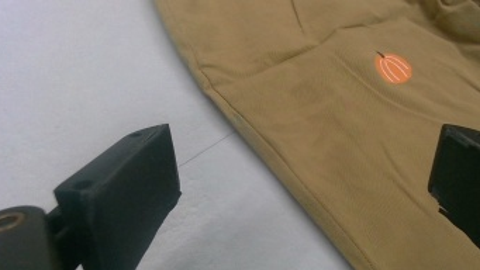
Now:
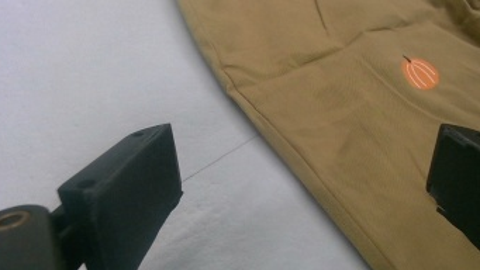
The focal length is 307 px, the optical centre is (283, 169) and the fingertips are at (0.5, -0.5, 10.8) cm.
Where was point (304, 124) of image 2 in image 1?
[279, 119]
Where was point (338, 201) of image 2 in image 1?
[311, 193]
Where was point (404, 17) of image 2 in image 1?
[378, 14]
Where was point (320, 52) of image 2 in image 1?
[295, 50]
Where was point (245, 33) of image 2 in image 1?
[222, 33]
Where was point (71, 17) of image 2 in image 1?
[51, 21]
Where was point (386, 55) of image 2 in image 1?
[359, 51]
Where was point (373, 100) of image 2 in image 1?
[346, 95]
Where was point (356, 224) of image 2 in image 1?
[329, 214]
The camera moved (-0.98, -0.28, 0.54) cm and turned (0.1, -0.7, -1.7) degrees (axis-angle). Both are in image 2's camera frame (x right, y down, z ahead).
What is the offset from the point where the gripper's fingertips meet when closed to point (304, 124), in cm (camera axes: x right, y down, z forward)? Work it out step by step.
Match in image 1: (279, 119)
Lens distortion: small
With the camera's turn undone = (279, 119) rotated by (-0.1, 0.7, 1.7) degrees = (284, 120)
Shift in x = 284 − 304 = -20 px
Pixels from centre = 284 − 283 = 1 px
Depth = (focal length × move right − pixels from centre × move ahead) / shift = (307 × (-0.98) − 1 × 0.54) / (-20) = (-300.86 − 0.54) / (-20) = -301.4 / (-20) = 15.1 cm
Right of the camera = (x − centre x) × depth / focal length = (304 − 283) × 15.1 / 307 = 1.0 cm
Down from the camera = (y − centre y) × depth / focal length = (124 − 169) × 15.1 / 307 = -2.2 cm
From the fingertips = (right, down, depth) − fingertips = (1.0, -2.2, 15.1) − (0.5, -0.5, 10.8) = (0.5, -1.7, 4.3) cm
Would the fingertips close on that exact spot? no
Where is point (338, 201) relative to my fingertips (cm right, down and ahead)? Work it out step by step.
Match in image 1: (311, 193)
Lens distortion: small
With the camera's turn undone = (311, 193) rotated by (-0.1, 0.7, 1.7) degrees = (314, 194)
Shift in x = 314 − 338 = -24 px
Pixels from centre = 314 − 283 = 31 px
Depth = (focal length × move right − pixels from centre × move ahead) / shift = (307 × (-0.98) − 31 × 0.54) / (-24) = (-300.86 − 16.74) / (-24) = -317.6 / (-24) = 13.2 cm
Right of the camera = (x − centre x) × depth / focal length = (338 − 283) × 13.2 / 307 = 2.4 cm
Down from the camera = (y − centre y) × depth / focal length = (201 − 169) × 13.2 / 307 = 1.4 cm
From the fingertips = (right, down, depth) − fingertips = (2.4, 1.4, 13.2) − (0.5, -0.5, 10.8) = (1.9, 1.9, 2.4) cm
Would the fingertips close on that exact spot? no
